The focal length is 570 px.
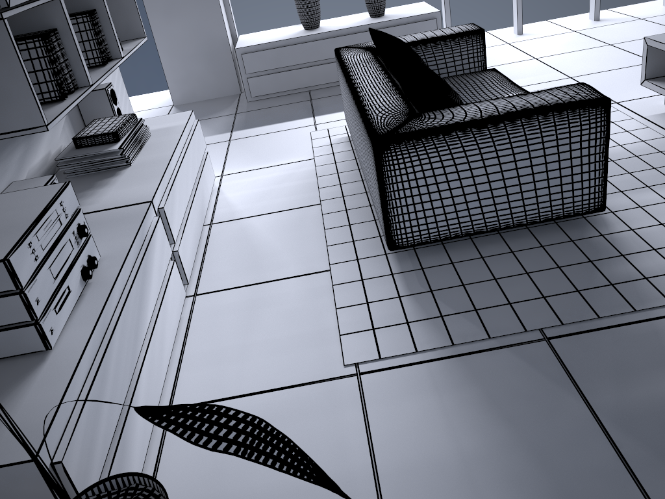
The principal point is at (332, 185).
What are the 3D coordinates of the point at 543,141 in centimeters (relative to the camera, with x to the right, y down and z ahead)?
(78, -16, 212)

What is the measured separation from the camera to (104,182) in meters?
2.39

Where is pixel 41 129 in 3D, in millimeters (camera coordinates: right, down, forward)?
(-1019, -197, 2007)

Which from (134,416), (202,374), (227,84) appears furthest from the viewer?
(227,84)

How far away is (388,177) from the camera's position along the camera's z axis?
6.99 feet

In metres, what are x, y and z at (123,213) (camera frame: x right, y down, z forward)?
(-0.76, 0.10, 2.09)

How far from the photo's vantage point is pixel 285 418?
5.54 ft

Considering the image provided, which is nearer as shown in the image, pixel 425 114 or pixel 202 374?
pixel 202 374

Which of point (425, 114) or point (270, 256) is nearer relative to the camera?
point (425, 114)

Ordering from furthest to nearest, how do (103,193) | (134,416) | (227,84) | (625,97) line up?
(227,84) > (625,97) > (103,193) > (134,416)

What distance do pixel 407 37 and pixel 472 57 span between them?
0.41m

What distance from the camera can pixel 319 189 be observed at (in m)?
3.03

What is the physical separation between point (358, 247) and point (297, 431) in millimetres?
954

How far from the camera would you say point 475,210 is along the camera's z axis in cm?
222

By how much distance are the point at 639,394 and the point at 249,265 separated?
1524 mm

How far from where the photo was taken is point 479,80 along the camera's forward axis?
3240mm

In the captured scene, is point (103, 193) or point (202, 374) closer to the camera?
point (202, 374)

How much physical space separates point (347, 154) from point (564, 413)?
6.87 ft

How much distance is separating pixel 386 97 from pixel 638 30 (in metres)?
3.41

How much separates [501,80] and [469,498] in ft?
7.62

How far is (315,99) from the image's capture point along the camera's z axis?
452cm

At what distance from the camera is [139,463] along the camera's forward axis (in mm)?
1548

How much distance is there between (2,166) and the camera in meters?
2.19
